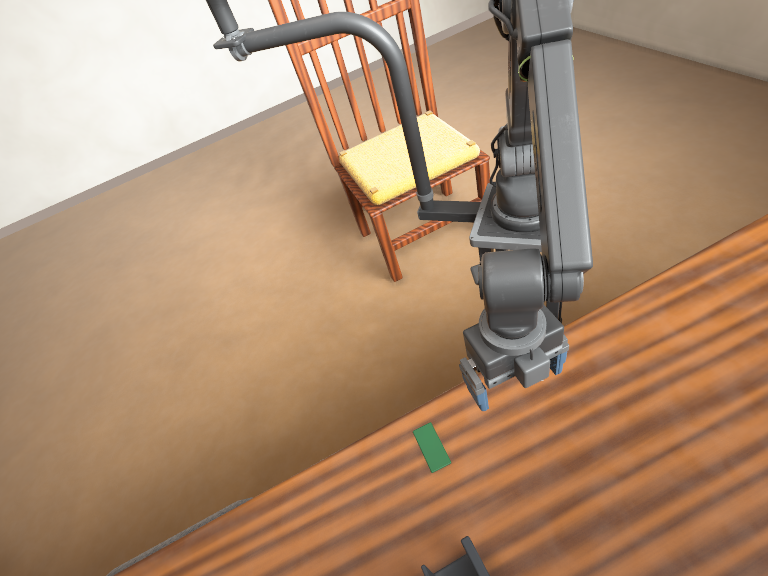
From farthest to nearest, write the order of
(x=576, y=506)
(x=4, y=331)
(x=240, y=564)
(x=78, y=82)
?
1. (x=78, y=82)
2. (x=4, y=331)
3. (x=240, y=564)
4. (x=576, y=506)

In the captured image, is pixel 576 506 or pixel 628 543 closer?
pixel 628 543

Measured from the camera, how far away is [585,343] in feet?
2.651

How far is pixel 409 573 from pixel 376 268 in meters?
1.635

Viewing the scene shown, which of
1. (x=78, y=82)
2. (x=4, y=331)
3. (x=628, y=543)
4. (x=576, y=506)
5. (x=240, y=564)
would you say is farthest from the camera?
(x=78, y=82)

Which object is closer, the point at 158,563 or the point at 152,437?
the point at 158,563

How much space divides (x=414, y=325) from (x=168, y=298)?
1472 millimetres

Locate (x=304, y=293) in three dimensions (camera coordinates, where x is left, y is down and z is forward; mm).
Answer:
(406, 28, 2195)

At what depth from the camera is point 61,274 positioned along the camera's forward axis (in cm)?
290.0

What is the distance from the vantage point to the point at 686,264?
2.842 feet

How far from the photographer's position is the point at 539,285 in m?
0.380

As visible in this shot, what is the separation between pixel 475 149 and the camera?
179.9cm

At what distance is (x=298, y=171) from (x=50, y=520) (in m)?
2.298

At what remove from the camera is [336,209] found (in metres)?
2.607

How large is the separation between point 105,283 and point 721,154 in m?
3.514

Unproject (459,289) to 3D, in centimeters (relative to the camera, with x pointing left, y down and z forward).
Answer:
(-34.4, 0.7, 196.0)

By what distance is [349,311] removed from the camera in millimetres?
2038

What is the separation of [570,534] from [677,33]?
3284mm

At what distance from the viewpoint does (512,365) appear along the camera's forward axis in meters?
0.468

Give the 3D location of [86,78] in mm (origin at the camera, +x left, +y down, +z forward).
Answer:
(2244, -1580, 3241)

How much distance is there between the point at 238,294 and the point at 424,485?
6.033 ft

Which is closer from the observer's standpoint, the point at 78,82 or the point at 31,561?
the point at 31,561

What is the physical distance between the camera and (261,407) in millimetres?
1806
